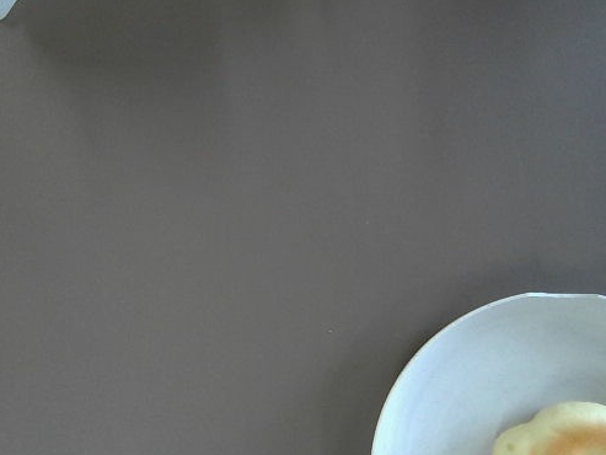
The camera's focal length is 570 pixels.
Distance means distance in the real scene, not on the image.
The spot at pixel [441, 320] lies at a distance from the spot at pixel [236, 42] of about 198 mm.
Looking through the camera, the spot at pixel [44, 435] is about 322 mm away.
The direct distance between the spot at pixel [594, 427] and the spot at pixel [44, 435] works out to 305 mm.
Relative to the camera, the spot at pixel [441, 320] sits at a depth of 332 mm.
Between the spot at pixel [350, 90] and the spot at pixel [189, 296], the distance is 150 mm.
Along the camera's viewing axis, the spot at pixel [350, 90] is 332 mm out.
The estimated depth of the spot at pixel [205, 35] from the camera is 330 mm.
